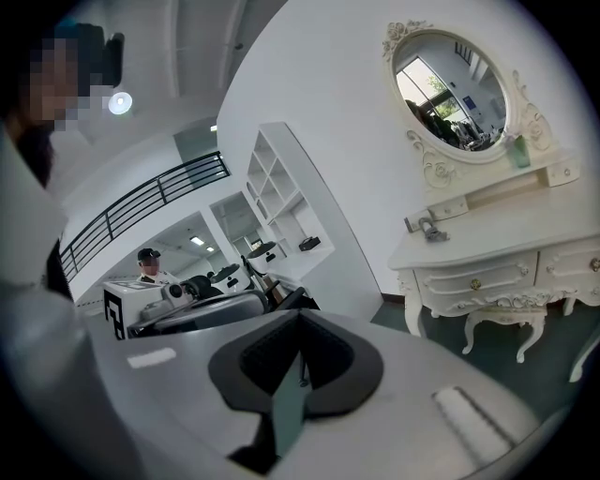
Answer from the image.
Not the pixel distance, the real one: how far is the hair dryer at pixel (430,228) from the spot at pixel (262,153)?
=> About 1.34 m, straight-line.
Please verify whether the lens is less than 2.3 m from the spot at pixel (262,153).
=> Yes
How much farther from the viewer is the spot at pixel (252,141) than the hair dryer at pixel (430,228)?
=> Roughly 1.15 m farther from the camera.
